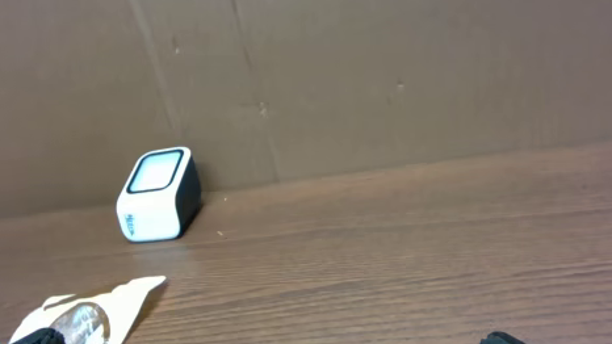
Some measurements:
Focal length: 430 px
Input: Which is farther out, pixel (448,67) or pixel (325,327)?
Output: Pixel (448,67).
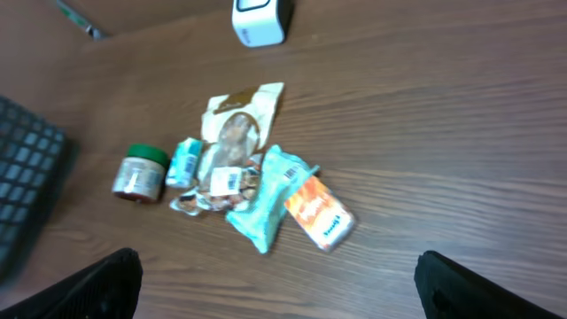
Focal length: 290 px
Input: Which is farther out, pixel (201,27) or pixel (452,280)?
Output: Pixel (201,27).
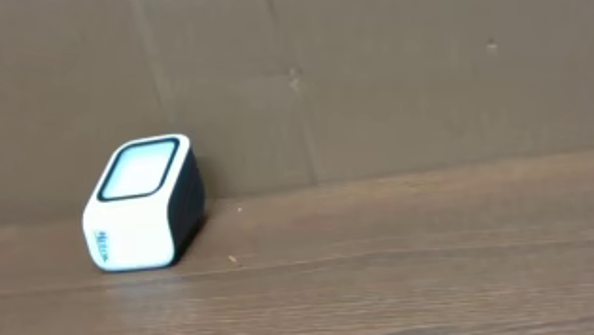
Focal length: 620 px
Input: Which is farther out, pixel (553,27) or pixel (231,176)?
Output: Pixel (231,176).
